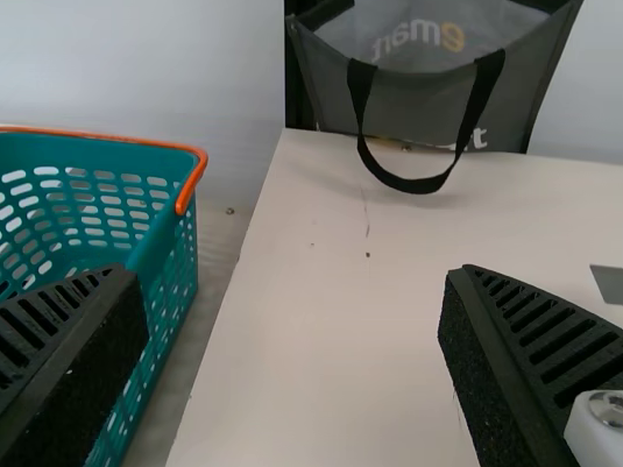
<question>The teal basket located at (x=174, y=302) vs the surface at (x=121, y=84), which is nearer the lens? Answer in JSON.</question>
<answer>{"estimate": "teal basket located at (x=174, y=302)"}</answer>
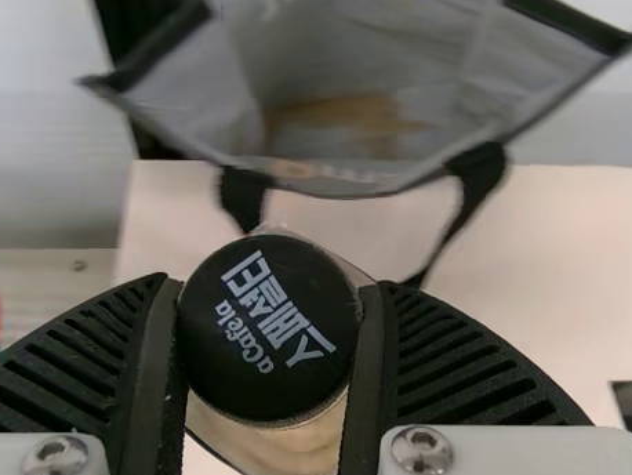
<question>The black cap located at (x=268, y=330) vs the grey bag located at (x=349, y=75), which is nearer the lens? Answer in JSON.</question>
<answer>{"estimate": "black cap"}</answer>
